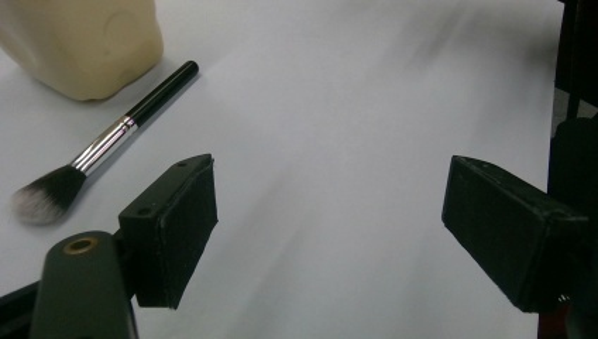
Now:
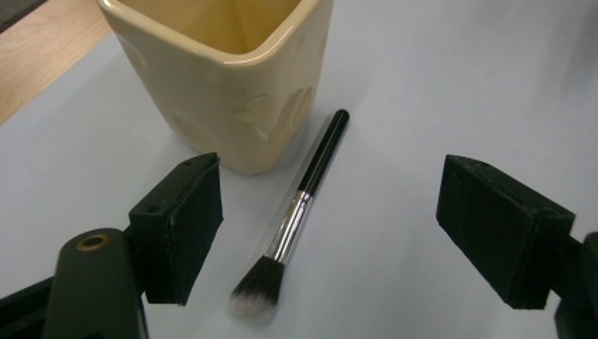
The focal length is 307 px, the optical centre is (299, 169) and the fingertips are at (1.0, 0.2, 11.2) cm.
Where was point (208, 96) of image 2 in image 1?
out of view
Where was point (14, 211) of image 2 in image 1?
out of view
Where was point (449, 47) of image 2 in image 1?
[312, 30]
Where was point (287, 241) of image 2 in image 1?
[95, 155]
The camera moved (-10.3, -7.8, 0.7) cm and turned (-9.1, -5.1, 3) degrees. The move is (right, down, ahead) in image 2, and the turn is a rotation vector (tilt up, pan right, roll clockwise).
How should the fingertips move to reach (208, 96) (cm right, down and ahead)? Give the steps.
Same point in image 1: out of view, so can't triangulate
Depth ≈ 13.6 cm
Right of the camera = (x - centre x) * depth / focal length = (208 - 299) * 13.6 / 307 = -4.0 cm
Down from the camera = (y - centre y) * depth / focal length = (96 - 169) * 13.6 / 307 = -3.2 cm
Offset = (right, down, depth) - fingertips = (-4.0, -3.2, 13.6) - (1.0, 0.2, 11.2) = (-5.0, -3.4, 2.4) cm
Between the fingers? no
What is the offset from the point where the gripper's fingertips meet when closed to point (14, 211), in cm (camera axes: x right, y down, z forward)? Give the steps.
Same point in image 1: out of view, so can't triangulate
Depth ≈ 19.5 cm
Right of the camera = (x - centre x) * depth / focal length = (14 - 299) * 19.5 / 307 = -18.1 cm
Down from the camera = (y - centre y) * depth / focal length = (211 - 169) * 19.5 / 307 = 2.7 cm
Offset = (right, down, depth) - fingertips = (-18.1, 2.7, 19.5) - (1.0, 0.2, 11.2) = (-19.1, 2.5, 8.3) cm
Between the fingers? no
